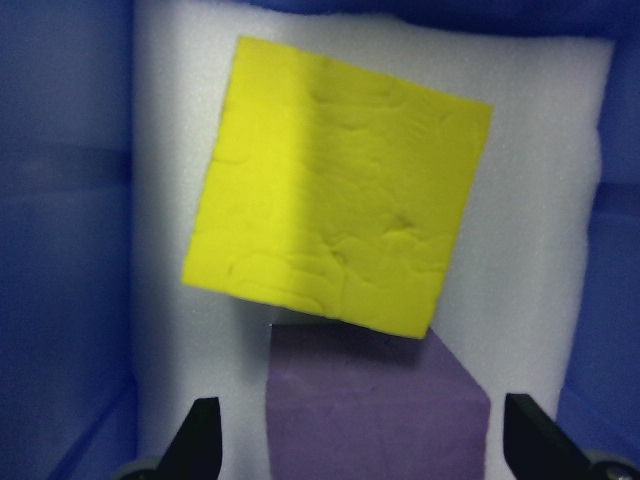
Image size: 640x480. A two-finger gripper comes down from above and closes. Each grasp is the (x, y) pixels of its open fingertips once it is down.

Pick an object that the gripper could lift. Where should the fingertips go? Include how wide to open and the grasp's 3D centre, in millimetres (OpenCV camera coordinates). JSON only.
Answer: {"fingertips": [[276, 315], [373, 58]], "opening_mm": 81, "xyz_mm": [0, -15, 138]}

